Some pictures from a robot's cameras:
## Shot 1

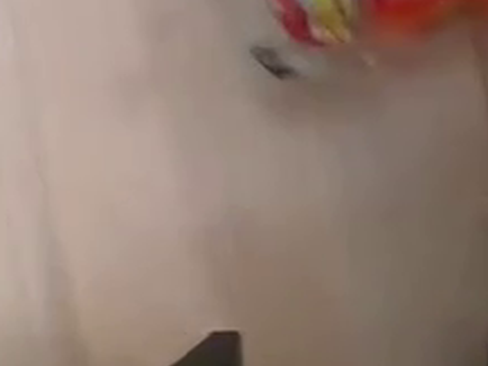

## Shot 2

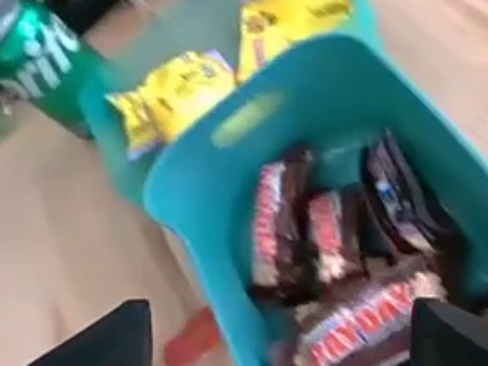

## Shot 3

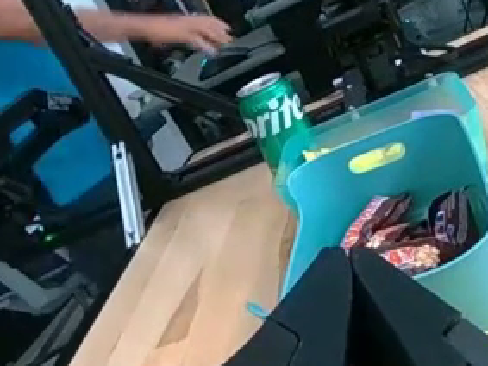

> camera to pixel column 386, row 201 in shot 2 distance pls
0.30 m, roughly.
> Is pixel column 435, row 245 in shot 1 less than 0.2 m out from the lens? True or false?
True
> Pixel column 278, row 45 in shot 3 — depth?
Close to 1.20 m.
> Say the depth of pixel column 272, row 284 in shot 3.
The depth is 0.48 m.
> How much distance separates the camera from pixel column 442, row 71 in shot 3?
Roughly 0.71 m from the viewpoint.
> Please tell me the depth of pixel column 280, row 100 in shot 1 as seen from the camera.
Roughly 0.13 m.
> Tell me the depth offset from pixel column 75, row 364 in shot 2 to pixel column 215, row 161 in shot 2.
By about 0.26 m.
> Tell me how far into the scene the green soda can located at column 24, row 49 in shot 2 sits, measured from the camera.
Maybe 0.41 m.
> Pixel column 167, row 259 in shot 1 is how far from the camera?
Close to 0.12 m.
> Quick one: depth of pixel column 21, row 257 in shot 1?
0.12 m, roughly.
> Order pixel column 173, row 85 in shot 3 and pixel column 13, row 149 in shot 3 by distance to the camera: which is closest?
Pixel column 173, row 85 in shot 3, I think.
